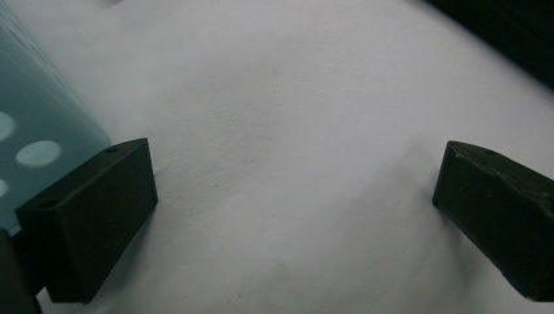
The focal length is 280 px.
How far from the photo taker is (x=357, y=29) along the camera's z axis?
12.6 centimetres

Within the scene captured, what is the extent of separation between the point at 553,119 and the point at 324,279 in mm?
109

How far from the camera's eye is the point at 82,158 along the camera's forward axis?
0.281 feet

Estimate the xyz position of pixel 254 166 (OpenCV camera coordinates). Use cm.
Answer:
(-0.7, 0.4, 9.8)

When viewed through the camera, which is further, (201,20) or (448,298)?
(201,20)

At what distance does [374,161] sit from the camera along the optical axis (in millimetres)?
100

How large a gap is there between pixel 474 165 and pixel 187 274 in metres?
0.083

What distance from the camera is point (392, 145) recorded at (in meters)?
0.103

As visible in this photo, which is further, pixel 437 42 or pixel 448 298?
pixel 437 42

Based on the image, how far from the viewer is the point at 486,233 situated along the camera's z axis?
0.065 m

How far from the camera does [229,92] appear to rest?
0.111 m

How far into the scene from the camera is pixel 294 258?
3.39 inches

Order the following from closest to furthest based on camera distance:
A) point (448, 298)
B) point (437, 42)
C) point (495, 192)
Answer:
point (495, 192), point (448, 298), point (437, 42)

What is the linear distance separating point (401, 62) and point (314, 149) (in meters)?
0.057

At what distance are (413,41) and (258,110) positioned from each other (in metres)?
0.078

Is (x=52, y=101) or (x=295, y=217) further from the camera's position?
(x=295, y=217)

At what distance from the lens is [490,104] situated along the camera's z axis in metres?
0.112

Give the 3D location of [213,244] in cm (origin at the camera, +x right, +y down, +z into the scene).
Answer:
(-1.9, 2.7, 8.7)

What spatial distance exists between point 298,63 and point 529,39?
97mm

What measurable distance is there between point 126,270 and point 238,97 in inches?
2.73

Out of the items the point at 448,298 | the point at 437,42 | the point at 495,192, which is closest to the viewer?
the point at 495,192

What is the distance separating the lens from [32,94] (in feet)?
0.207

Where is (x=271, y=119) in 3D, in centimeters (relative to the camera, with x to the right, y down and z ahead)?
(-0.2, -1.4, 10.6)
